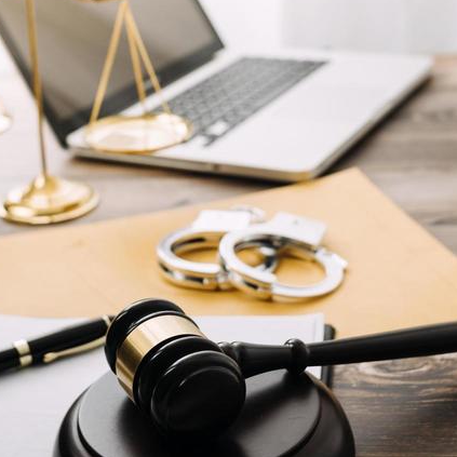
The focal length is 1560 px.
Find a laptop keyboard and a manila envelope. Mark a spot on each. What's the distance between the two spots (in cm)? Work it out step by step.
Laptop keyboard: pixel (238, 93), depth ~ 108.5 cm
Manila envelope: pixel (132, 268), depth ~ 82.8 cm
Difference across the image ~ 11.6 cm
Depth difference = 108.5 - 82.8 = 25.7 cm
Distance = sqrt(difference across the image**2 + depth difference**2) = sqrt(11.6**2 + 25.7**2) = 28.2 cm
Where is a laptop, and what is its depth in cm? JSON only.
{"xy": [179, 45], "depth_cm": 115.2}
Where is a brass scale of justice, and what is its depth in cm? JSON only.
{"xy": [97, 130], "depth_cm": 96.1}
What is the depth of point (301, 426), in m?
0.647
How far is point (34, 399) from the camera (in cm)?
70.1
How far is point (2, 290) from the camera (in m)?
0.810
